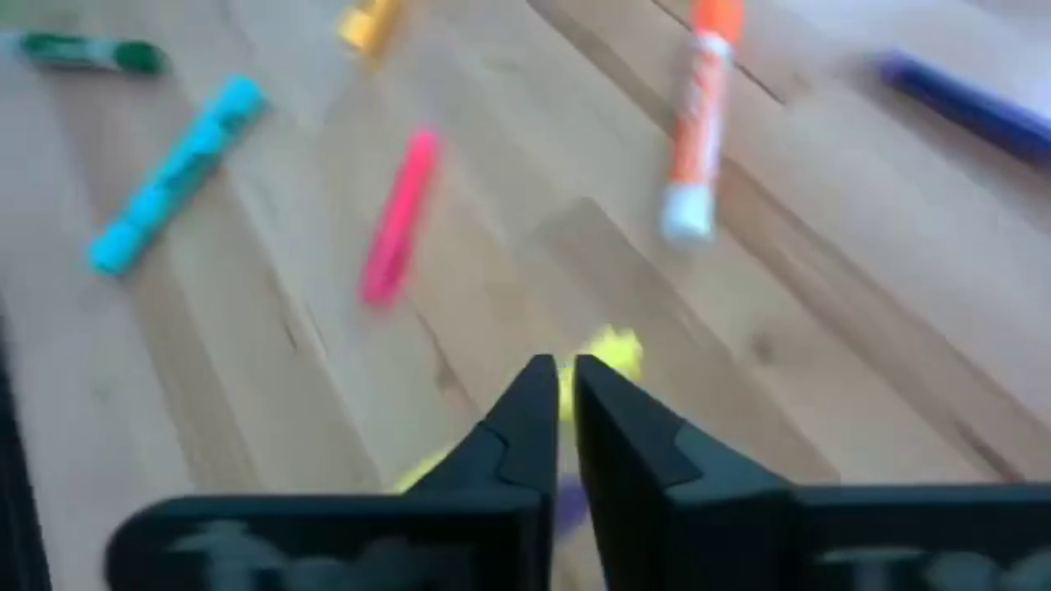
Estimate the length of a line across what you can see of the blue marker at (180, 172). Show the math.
Actual span ~ 12.2 cm
Edges: (99, 269), (255, 85)
Span in the image = sqrt((255 - 99)**2 + (269 - 85)**2) = 241 px
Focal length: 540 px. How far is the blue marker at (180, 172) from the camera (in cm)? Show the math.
Depth = focal length * actual span / span in the image = 540 * 12.2 / 241 = 27.3 cm
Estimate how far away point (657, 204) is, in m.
0.223
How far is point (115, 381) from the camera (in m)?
0.253
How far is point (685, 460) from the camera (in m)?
0.065
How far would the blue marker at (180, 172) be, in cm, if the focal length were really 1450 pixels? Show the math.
Depth = focal length * actual span / span in the image = 1450 * 12.2 / 241 = 73.4 cm
